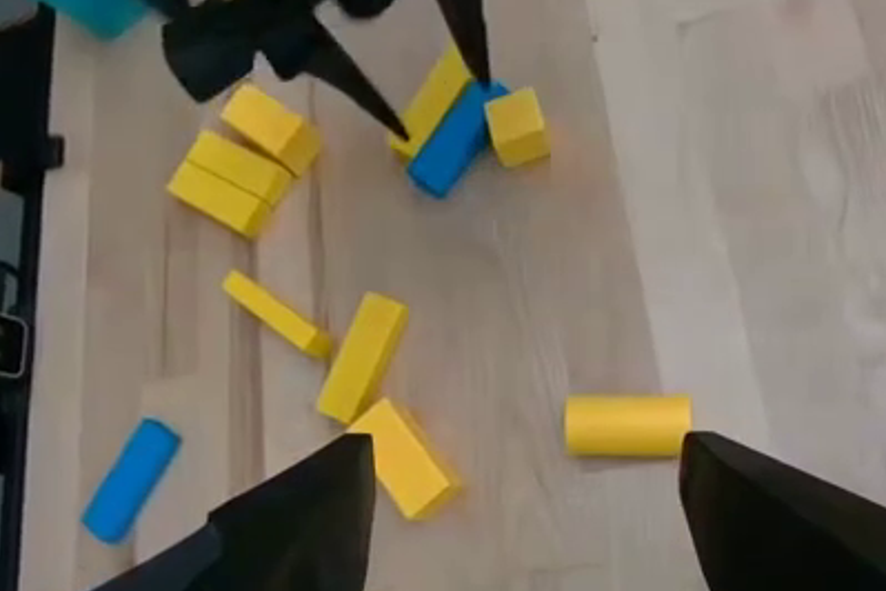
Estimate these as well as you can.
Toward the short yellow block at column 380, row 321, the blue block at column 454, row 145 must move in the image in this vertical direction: down.
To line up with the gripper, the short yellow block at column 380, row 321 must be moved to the right in this image.
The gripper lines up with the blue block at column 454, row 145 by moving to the left.
